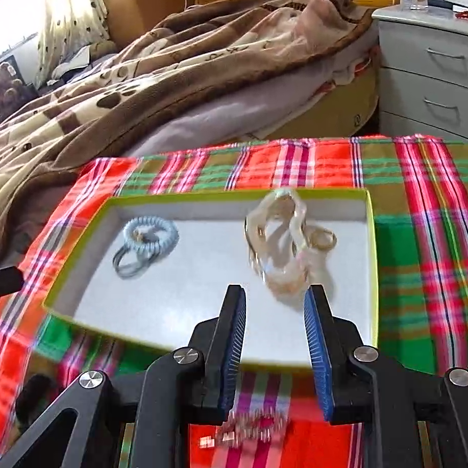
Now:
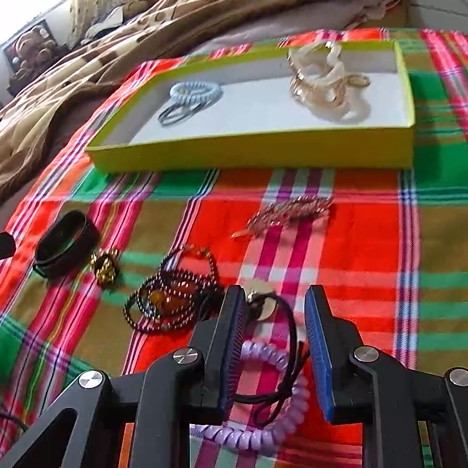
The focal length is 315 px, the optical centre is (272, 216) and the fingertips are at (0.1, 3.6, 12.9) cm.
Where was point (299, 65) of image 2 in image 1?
[260, 221]
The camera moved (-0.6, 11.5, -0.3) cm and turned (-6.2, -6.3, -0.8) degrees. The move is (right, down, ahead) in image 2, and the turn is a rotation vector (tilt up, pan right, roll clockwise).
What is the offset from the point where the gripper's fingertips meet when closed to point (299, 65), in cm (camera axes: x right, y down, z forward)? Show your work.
Same point in image 1: (260, 221)
Lens distortion: too large to triangulate
Depth ≈ 23.1 cm
Right of the camera ≈ 2.2 cm
Down from the camera ≈ -12.1 cm
From the fingertips = (right, down, depth) − fingertips = (2.2, -12.1, 23.1) − (0.1, 3.6, 12.9) = (2.1, -15.7, 10.2) cm
Is that point where the fingertips would close? no
